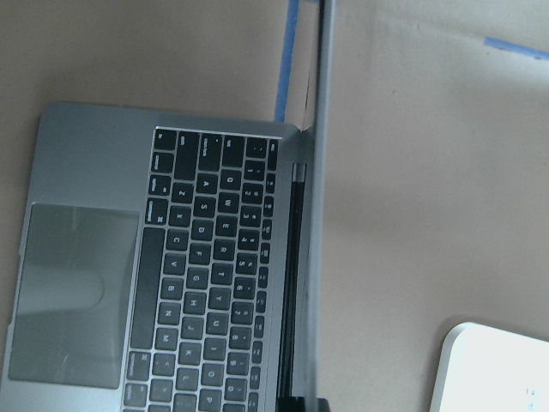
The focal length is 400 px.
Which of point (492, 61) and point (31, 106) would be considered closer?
point (31, 106)

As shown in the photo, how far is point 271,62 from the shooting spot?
0.369 metres

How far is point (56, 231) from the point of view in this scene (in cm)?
31.8

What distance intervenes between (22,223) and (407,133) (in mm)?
348

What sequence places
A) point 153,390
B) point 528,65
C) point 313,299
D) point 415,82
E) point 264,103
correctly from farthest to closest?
point 528,65
point 415,82
point 264,103
point 153,390
point 313,299

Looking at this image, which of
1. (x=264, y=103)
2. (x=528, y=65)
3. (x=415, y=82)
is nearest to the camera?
(x=264, y=103)

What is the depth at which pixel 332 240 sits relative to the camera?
365 millimetres

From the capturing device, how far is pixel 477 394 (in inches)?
14.58

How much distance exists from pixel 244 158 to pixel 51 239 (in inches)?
6.61

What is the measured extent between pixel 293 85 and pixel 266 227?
137 millimetres

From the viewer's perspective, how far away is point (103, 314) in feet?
1.036

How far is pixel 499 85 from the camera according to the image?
415 mm

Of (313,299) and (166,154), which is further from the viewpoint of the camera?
(166,154)

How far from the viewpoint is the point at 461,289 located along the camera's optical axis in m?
0.386

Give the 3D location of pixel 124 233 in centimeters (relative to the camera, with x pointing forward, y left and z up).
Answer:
(32.6, 12.2, -2.1)

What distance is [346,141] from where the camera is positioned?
0.377 metres

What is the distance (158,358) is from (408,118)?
31.3 centimetres

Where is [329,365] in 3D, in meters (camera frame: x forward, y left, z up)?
(0.354, -0.049, -0.139)

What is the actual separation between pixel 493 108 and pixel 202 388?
1.268 feet

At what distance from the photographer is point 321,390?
351 mm

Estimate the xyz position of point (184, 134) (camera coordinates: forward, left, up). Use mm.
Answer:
(343, 77, 63)

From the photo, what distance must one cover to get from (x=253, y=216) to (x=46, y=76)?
0.207 m

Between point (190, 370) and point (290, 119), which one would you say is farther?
point (290, 119)
